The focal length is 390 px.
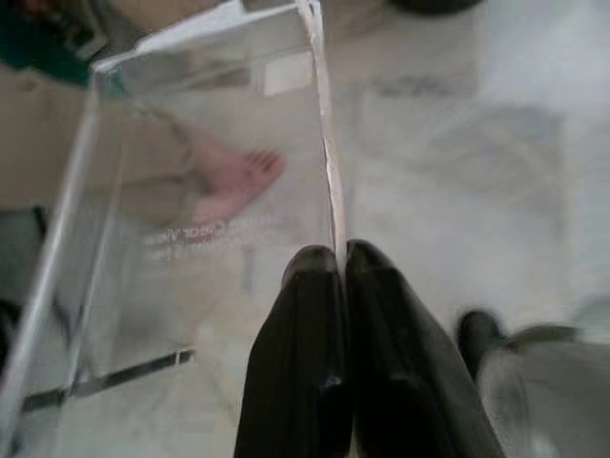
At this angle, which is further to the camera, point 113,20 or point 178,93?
point 113,20

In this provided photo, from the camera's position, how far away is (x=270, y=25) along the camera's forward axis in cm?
14.6

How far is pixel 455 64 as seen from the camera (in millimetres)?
743

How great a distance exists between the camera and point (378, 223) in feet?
2.191

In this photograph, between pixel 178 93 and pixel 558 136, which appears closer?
pixel 178 93

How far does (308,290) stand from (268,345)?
0.039ft

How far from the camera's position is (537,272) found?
58.6 cm

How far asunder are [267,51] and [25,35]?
3.015 ft

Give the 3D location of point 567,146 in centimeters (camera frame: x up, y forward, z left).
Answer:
(13.5, 61.9, -42.0)

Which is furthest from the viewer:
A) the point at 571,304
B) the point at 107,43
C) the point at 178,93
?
the point at 107,43

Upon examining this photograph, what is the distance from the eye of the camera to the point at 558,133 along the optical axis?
62.8 cm

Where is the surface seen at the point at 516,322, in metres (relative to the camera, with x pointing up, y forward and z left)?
(-0.138, 0.580, -0.314)

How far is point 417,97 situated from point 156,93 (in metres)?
0.665

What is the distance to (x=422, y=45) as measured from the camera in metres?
0.784

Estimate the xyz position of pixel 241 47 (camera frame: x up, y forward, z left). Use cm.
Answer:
(7.2, 15.3, 2.6)

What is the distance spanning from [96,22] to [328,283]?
1096 millimetres

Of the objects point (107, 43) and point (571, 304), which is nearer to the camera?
point (571, 304)

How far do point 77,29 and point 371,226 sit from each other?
82.7 centimetres

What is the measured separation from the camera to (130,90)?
6.22 inches

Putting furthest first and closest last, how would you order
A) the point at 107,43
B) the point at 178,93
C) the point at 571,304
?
the point at 107,43 > the point at 571,304 > the point at 178,93

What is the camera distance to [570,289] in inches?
22.46

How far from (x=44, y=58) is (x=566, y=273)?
1064 mm

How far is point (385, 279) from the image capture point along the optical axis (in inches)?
2.88
